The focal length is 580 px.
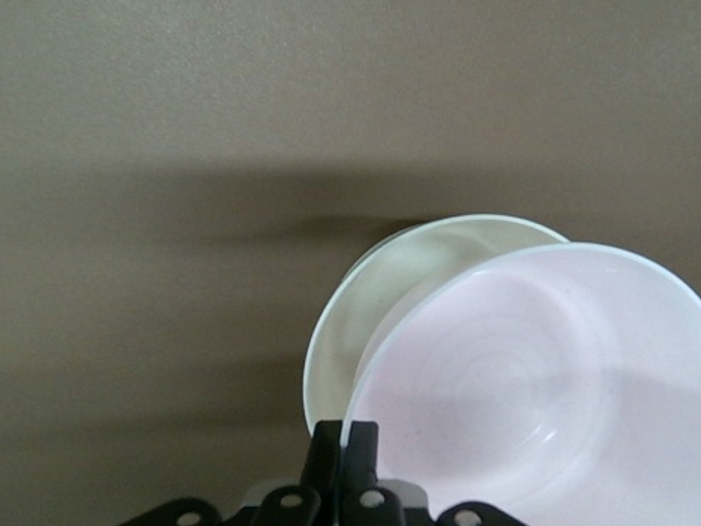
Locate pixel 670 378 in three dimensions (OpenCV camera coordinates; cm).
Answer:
(9.9, 3.6, 17.4)

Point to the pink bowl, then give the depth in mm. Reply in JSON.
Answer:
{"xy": [556, 380], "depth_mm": 203}

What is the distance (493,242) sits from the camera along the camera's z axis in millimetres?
226

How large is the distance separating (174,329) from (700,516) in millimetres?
191

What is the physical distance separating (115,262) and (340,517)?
0.490ft

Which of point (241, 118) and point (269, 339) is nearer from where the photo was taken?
point (241, 118)

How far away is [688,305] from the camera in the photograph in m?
0.155

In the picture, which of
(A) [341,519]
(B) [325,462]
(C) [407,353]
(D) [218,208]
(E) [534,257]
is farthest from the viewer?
(D) [218,208]

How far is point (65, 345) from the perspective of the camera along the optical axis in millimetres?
232

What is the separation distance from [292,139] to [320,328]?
2.88 inches

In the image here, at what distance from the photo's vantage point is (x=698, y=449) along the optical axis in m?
0.167

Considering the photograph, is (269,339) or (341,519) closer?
(341,519)

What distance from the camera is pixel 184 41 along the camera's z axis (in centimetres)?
20.8

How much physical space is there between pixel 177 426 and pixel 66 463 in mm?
46

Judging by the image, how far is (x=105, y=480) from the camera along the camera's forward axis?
0.817 feet

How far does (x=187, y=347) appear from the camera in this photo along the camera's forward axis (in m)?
0.239

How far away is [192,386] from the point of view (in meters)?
0.243

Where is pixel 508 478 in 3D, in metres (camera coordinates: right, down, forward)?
(0.056, 0.076, 0.205)
